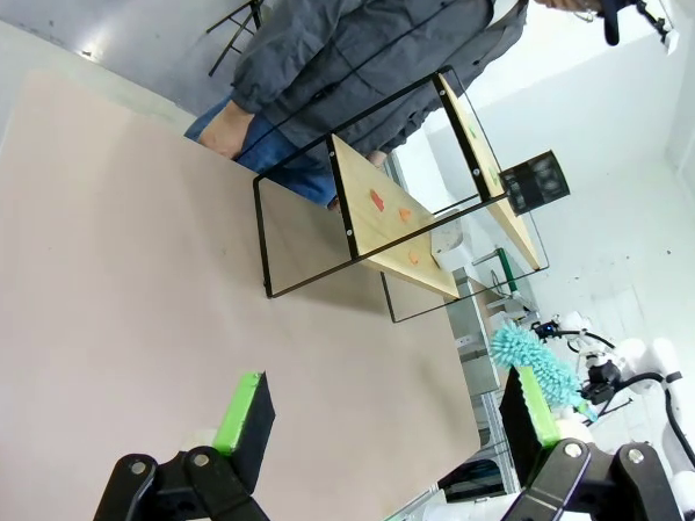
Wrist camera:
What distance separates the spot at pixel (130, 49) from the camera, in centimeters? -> 190 centimeters.
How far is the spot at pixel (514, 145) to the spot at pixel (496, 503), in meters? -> 2.40 meters.
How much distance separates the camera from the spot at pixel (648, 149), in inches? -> 108 inches.
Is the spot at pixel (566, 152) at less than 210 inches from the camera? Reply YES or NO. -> YES.
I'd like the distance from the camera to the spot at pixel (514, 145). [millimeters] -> 2672 millimeters.
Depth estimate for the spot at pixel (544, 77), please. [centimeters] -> 208 centimeters.
